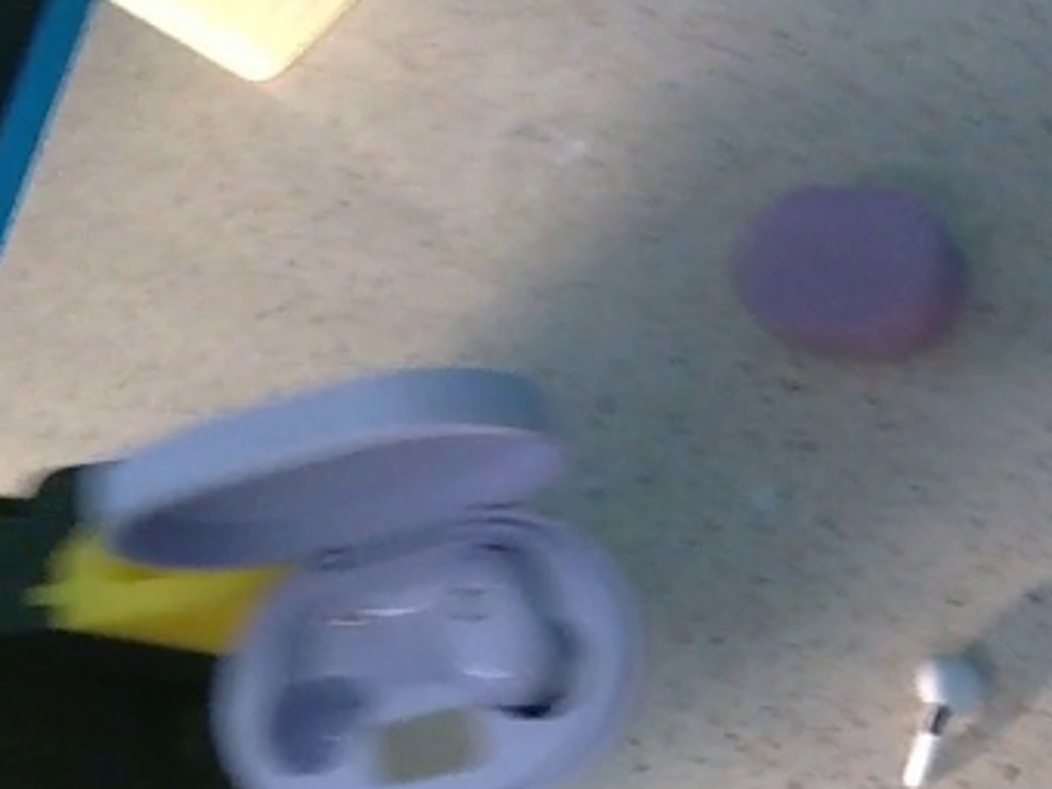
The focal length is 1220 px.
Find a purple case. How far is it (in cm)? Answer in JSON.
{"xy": [366, 481], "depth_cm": 15.2}
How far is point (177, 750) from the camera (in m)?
0.21
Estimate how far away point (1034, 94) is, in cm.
32.1
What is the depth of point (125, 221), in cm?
53.5
